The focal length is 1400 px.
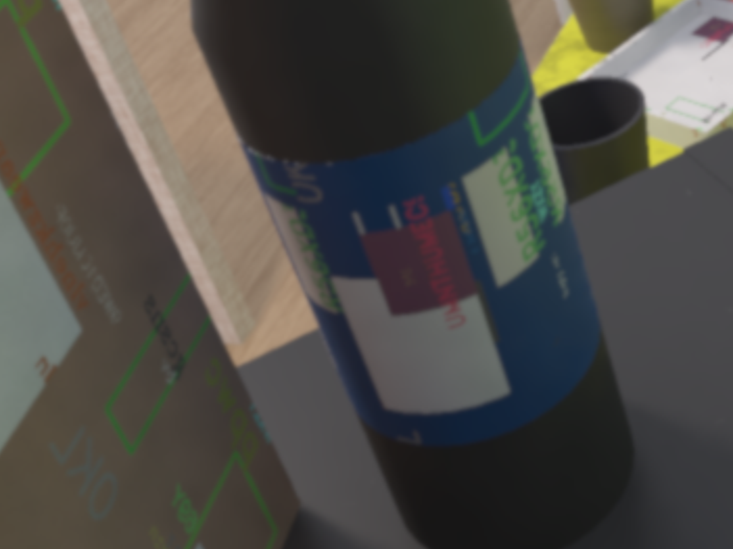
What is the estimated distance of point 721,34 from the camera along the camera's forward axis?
38.11 inches

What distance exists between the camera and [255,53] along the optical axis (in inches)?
9.77

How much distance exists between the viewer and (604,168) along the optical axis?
2.555 ft

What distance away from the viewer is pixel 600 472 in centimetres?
31.9

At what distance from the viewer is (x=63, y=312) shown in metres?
0.275

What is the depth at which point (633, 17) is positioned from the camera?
0.976 m

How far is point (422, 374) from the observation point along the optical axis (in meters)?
0.289

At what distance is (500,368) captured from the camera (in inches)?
11.38

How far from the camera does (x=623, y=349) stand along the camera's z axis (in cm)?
36.6
